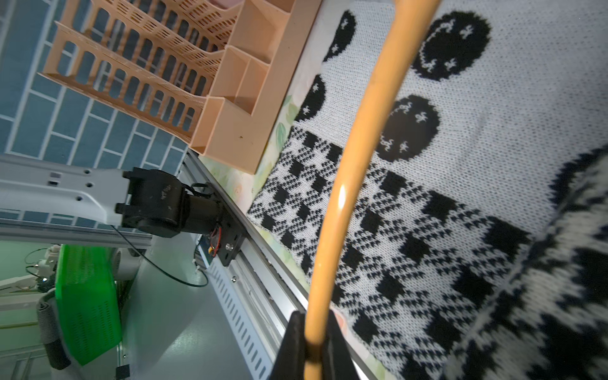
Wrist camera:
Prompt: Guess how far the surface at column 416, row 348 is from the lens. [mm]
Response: 157 mm

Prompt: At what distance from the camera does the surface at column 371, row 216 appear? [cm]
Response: 19.8 cm

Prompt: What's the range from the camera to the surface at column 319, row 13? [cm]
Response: 35.9 cm

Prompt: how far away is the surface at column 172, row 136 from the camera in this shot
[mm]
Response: 570 mm

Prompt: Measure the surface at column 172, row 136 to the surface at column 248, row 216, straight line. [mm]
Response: 431 mm

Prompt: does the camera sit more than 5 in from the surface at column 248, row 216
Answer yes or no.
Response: yes

